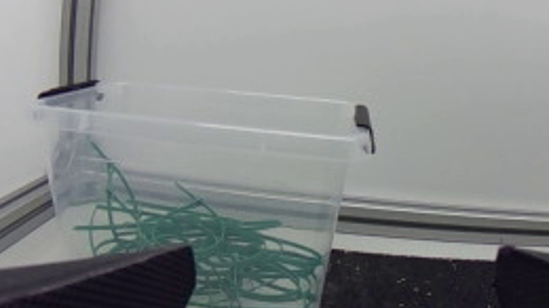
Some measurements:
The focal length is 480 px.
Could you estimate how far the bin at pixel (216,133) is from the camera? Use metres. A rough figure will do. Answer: About 0.33 metres.
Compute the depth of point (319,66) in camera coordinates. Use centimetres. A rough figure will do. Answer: About 61 centimetres.
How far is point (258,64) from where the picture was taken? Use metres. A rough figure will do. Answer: About 0.62 metres.
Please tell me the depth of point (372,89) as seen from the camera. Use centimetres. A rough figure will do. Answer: About 60 centimetres.
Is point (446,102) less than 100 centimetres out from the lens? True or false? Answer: True.
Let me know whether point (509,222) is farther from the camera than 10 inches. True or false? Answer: True.
